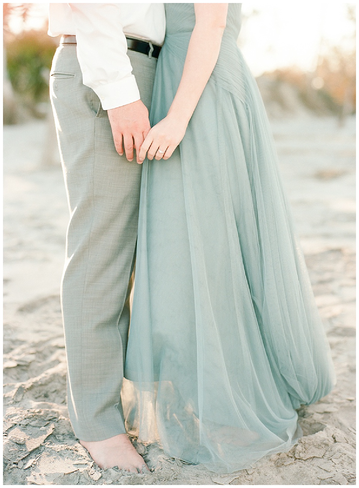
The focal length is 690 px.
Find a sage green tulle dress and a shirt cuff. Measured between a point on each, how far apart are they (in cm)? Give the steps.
Sage green tulle dress: pixel (218, 277), depth ~ 178.0 cm
Shirt cuff: pixel (118, 93), depth ~ 164.3 cm
Gap in the image plane ~ 51.0 cm
Depth gap = 178.0 - 164.3 = 13.7 cm
Distance = sqrt(gap in the image plane**2 + depth gap**2) = sqrt(51.0**2 + 13.7**2) = 52.8 cm
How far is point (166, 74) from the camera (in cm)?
177.9
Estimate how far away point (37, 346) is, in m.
2.31
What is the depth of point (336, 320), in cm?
257.3
